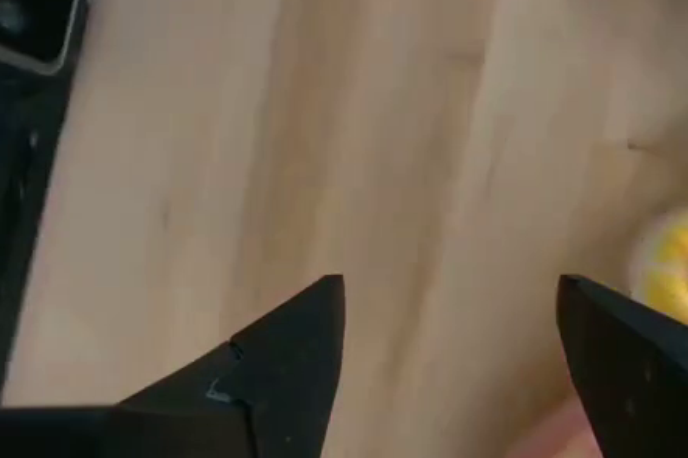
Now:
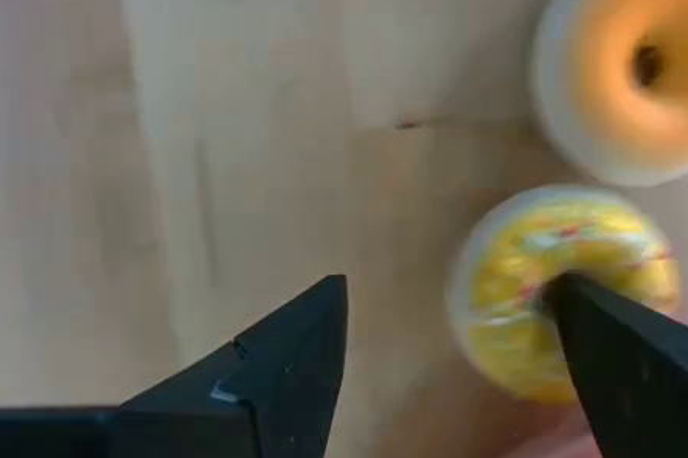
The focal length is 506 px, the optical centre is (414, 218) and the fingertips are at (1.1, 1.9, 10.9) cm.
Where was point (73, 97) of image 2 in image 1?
[439, 65]
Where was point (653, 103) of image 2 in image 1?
out of view
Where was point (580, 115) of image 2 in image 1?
out of view
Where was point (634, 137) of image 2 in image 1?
out of view
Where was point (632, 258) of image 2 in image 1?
out of view
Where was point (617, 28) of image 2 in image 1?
out of view
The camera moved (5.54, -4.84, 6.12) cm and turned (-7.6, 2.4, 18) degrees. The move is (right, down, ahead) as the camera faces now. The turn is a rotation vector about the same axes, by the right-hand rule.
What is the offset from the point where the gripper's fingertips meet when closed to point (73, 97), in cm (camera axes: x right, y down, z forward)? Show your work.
Match in image 1: (439, 65)
Lens distortion: small
Without the rotation = (439, 65) rotated by (7.6, -2.4, -18) degrees = (357, -8)
Parallax in x = 357 - 73 = 284 px
Pixels from centre = 357 - 414 = -57 px
Depth = (focal length * move right - pixels from centre * move ahead) / parallax = (506 * 5.54 - (-57) * 6.12) / 284 = (2803.24 - (-348.84)) / 284 = 3152.08 / 284 = 11.1 cm
Right of the camera = (x - centre x) * depth / focal length = (73 - 414) * 11.1 / 506 = -7.5 cm
Down from the camera = (y - centre y) * depth / focal length = (97 - 218) * 11.1 / 506 = -2.7 cm
From the fingertips = (right, down, depth) - fingertips = (-7.5, -2.7, 11.1) - (1.1, 1.9, 10.9) = (-8.6, -4.6, 0.2) cm
Is that point where the fingertips would close? no
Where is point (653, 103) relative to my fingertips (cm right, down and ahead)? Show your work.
Match in image 1: out of view, so can't triangulate
Depth ≈ 9.4 cm
Right of the camera = (x - centre x) * depth / focal length = (653 - 414) * 9.4 / 506 = 4.4 cm
Down from the camera = (y - centre y) * depth / focal length = (103 - 218) * 9.4 / 506 = -2.1 cm
From the fingertips = (right, down, depth) - fingertips = (4.4, -2.1, 9.4) - (1.1, 1.9, 10.9) = (3.3, -4.0, -1.5) cm
Is that point where the fingertips would close? no
